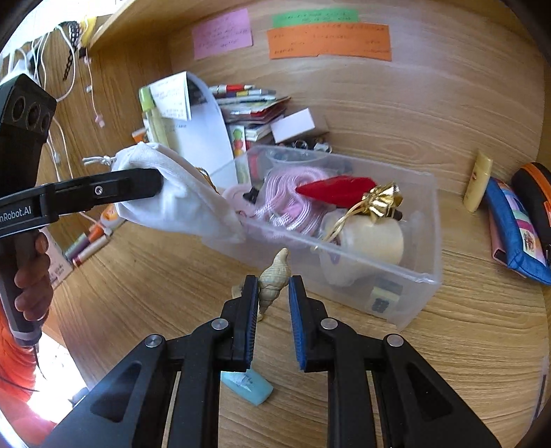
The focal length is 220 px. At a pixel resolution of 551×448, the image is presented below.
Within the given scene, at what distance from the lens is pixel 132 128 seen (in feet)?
1.15

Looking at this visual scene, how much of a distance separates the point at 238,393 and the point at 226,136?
321mm

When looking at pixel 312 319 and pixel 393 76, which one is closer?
pixel 312 319

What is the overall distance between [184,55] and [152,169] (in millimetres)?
449

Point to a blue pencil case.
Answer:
(516, 238)

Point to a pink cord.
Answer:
[284,203]

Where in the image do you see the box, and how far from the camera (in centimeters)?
[429, 242], 15.3 centimeters

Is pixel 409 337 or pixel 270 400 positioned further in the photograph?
pixel 409 337

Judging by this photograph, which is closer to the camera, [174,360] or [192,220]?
[174,360]

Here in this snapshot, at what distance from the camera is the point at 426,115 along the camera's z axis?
0.25m

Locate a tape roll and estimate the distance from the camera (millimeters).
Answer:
[373,238], 164 millimeters

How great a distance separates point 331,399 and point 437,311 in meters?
0.19

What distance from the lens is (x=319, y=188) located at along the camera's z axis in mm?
197

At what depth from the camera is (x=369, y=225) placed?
16.9cm

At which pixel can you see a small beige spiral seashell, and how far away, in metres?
[274,277], 0.124 metres

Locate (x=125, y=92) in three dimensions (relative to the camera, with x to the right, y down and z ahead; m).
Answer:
(-0.308, -0.276, 0.304)

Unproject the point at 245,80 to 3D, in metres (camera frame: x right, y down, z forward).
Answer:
(-0.058, -0.283, 0.353)

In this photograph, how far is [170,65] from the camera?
371 millimetres

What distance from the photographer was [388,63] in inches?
9.05

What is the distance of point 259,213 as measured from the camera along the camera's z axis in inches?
8.49

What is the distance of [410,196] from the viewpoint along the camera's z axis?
0.23 metres

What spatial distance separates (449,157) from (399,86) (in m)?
0.15

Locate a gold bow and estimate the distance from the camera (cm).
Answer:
(382, 201), 16.6 cm
